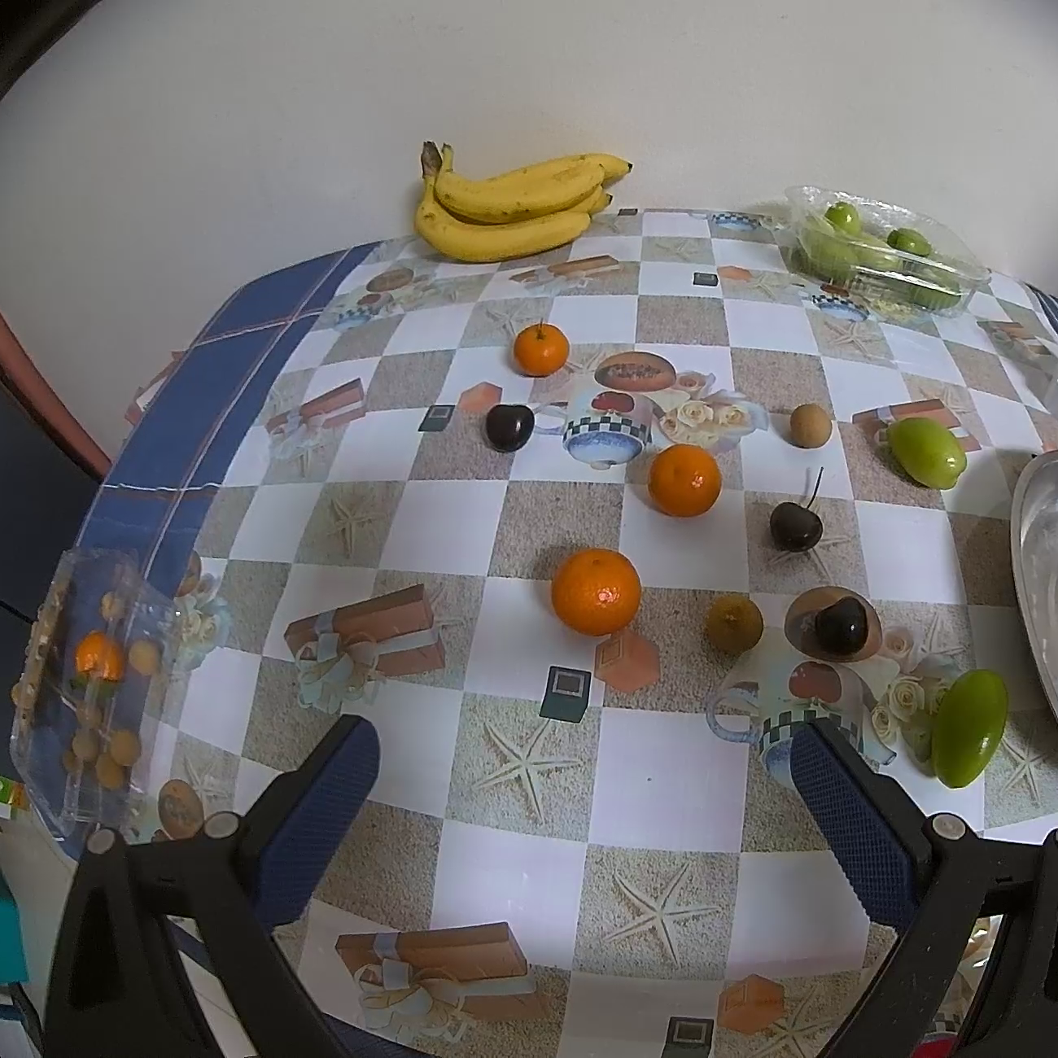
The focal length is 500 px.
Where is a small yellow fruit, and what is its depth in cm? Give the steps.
Location: (733, 626)
Endpoints: (725, 652), (744, 597)
Apparent size = sqrt((744 - 725)^2 + (652 - 597)^2) = 58 px
Actual size: about 2.6 cm
Depth = focal length * actual size / apparent size = 500 * 2.6 / 58 = 22.4 cm
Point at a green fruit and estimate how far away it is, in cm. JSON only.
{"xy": [972, 710], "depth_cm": 16.8}
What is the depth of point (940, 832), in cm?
6.1
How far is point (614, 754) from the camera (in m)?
0.210
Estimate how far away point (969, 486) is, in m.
0.249
